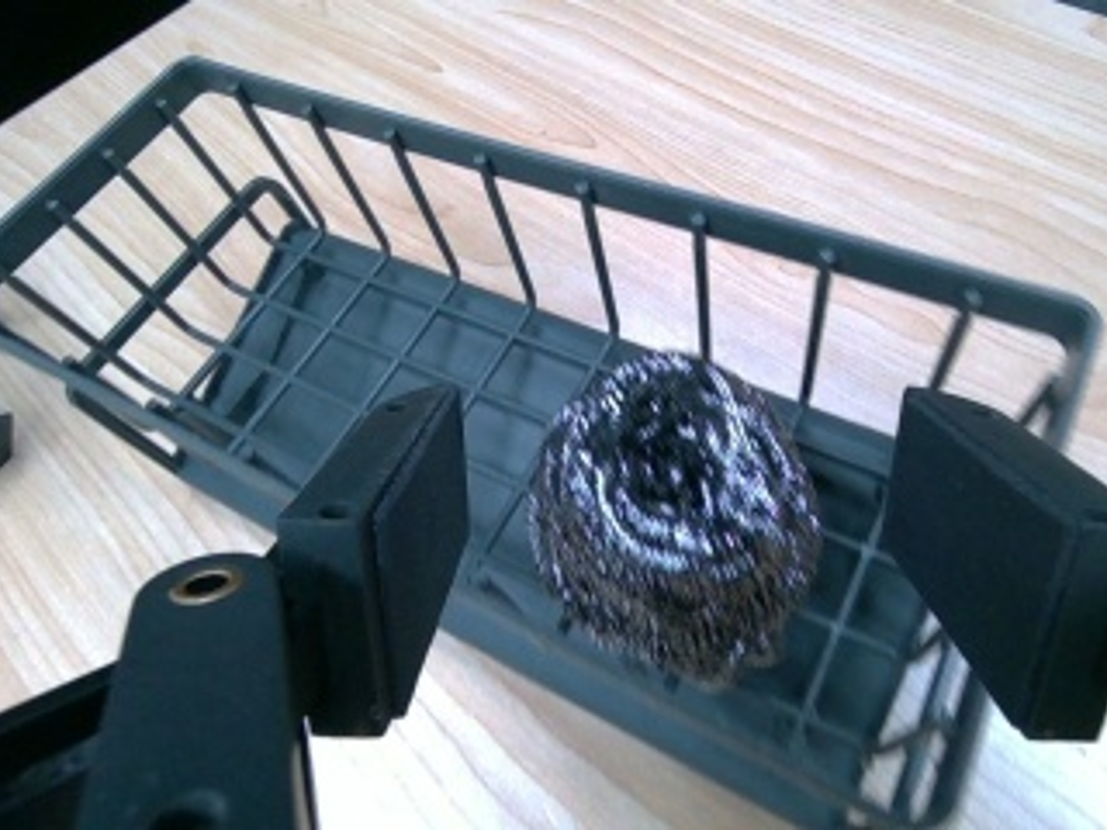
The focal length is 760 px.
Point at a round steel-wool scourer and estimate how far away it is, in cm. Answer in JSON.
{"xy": [672, 520], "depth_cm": 12.3}
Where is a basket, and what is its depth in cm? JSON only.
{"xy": [292, 254], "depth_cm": 24.6}
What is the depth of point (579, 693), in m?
0.203
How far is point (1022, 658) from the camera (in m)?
0.073
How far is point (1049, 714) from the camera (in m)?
0.073
